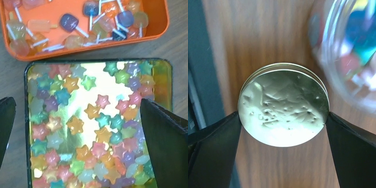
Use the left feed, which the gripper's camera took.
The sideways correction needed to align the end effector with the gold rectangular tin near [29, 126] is six centimetres left.
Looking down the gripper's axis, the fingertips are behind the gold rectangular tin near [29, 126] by three centimetres.
